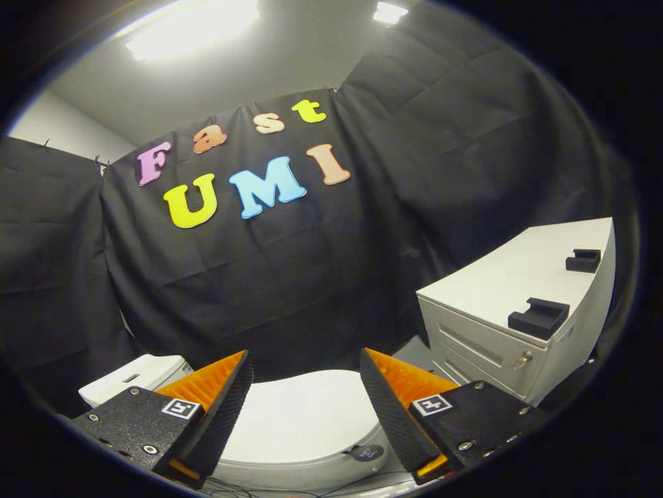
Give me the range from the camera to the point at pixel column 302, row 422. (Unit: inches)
Roughly 13 inches.
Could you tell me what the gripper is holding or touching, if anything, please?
Nothing; it appears empty.
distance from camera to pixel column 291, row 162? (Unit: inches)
Roughly 45 inches.
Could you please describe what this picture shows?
A fisheye view past two gripper fingers shows a rounded white object, white cabinet-like units and black curtains with colourful letters on them.
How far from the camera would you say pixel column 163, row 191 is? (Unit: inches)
Roughly 38 inches.
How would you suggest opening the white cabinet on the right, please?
Pull its front gently; unlock it first if needed.
